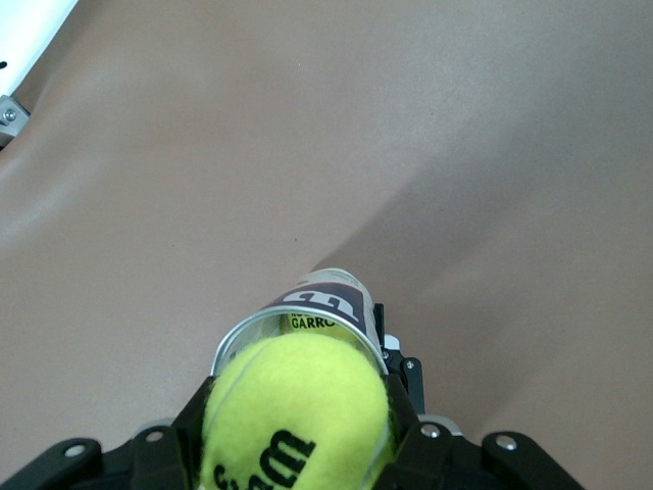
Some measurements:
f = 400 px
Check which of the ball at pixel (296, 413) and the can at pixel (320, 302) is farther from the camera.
can
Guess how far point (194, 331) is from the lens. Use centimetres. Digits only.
37.6
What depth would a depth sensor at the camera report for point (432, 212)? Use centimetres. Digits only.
35.9
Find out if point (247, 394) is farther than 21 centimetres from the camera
no
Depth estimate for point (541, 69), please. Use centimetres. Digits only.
34.9
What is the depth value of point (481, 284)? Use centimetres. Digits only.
35.8
